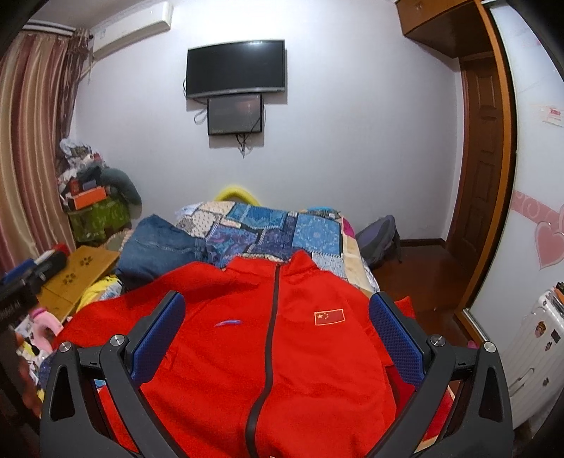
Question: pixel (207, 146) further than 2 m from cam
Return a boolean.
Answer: false

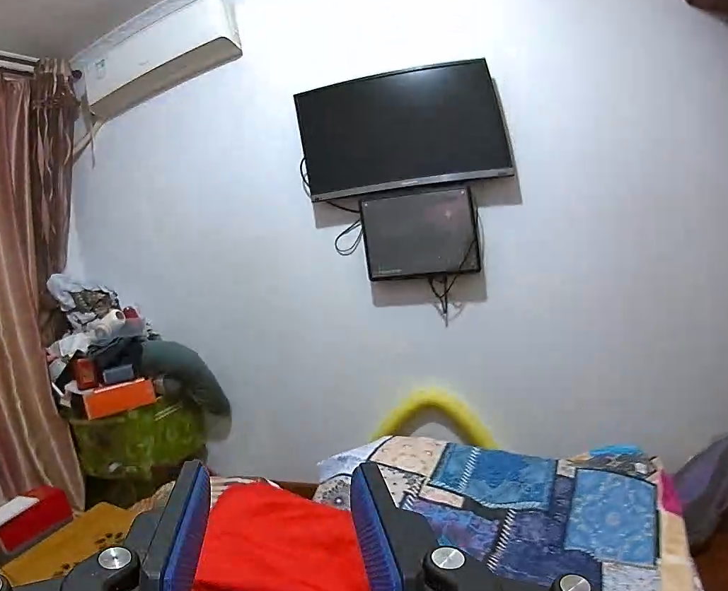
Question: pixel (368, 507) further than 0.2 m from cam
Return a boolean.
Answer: false

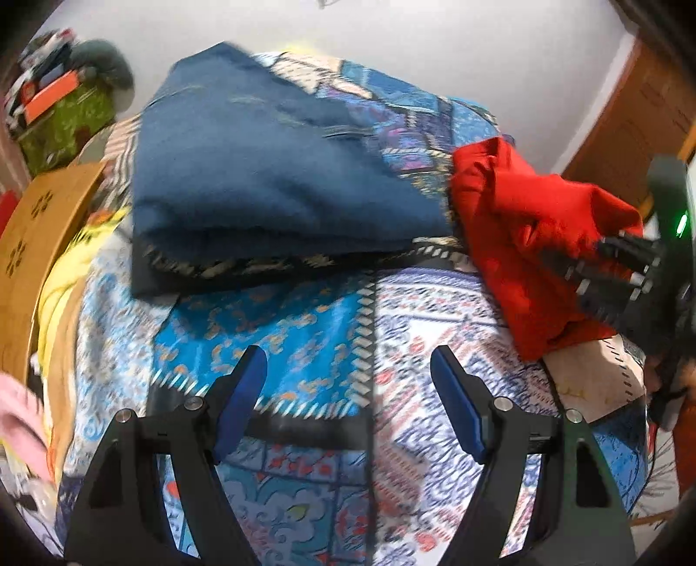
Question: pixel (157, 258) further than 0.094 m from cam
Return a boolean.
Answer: true

